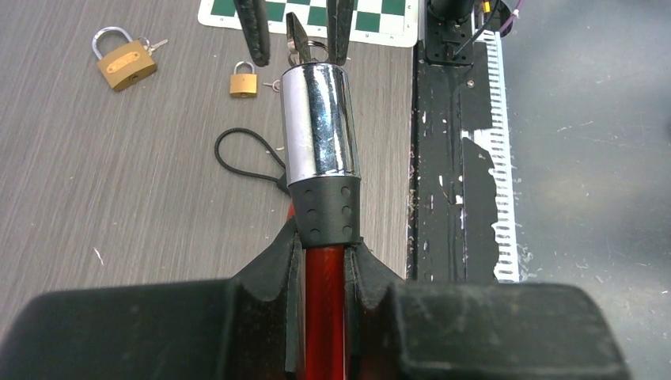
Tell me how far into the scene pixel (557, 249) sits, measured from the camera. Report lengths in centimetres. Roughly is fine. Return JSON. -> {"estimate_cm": 43}
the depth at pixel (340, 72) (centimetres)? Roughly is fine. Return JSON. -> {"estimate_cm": 12}
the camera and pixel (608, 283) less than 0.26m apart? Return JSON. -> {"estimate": false}
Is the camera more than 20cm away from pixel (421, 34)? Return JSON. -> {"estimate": true}
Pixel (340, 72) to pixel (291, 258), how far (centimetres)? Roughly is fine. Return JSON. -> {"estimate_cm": 6}
